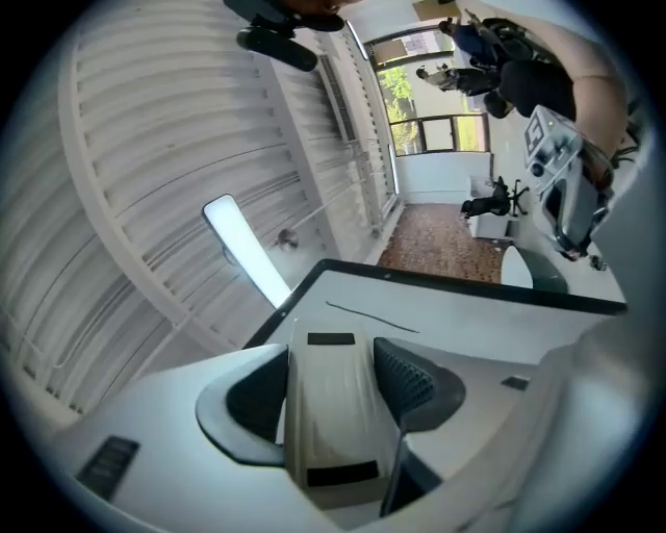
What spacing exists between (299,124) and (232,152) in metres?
0.793

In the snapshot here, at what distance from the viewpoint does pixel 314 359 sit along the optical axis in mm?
87

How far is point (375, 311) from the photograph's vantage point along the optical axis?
0.501 feet

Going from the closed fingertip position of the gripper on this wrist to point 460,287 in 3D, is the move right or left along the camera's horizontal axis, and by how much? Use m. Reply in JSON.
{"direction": "right", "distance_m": 0.125}

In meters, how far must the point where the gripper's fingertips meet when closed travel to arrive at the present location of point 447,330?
0.094

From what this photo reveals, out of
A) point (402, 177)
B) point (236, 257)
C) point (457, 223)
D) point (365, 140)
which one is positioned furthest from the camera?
point (402, 177)

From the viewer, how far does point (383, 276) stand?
18.5 centimetres

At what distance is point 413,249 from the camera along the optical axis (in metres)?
2.940

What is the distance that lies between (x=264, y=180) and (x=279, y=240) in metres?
0.727

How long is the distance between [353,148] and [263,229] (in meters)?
2.288

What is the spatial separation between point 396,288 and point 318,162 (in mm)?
2353

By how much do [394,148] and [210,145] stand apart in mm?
5162

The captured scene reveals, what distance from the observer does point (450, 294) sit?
0.138 meters

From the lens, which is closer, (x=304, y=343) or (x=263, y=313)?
(x=304, y=343)

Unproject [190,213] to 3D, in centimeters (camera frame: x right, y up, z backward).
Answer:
(-107.9, 36.5, -93.0)

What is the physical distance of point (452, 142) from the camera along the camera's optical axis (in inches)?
127.92

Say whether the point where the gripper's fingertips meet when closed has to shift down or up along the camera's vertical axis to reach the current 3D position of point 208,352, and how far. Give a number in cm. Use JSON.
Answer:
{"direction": "down", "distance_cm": 78.8}

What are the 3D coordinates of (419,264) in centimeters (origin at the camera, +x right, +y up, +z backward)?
(151.4, -5.5, -253.9)

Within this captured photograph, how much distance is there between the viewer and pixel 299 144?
1.461 m

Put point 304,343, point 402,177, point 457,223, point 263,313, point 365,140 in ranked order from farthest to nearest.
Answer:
point 402,177 → point 457,223 → point 365,140 → point 263,313 → point 304,343

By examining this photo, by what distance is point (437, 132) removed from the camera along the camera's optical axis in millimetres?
3316

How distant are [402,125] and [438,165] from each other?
163.4 centimetres

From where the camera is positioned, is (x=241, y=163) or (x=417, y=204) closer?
(x=241, y=163)

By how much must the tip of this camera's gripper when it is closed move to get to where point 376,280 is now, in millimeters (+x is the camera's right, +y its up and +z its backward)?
(44, 31, -74)

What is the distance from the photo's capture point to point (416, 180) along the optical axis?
4.330 m

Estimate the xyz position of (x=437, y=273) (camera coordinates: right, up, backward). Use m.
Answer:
(1.684, -0.185, -2.261)
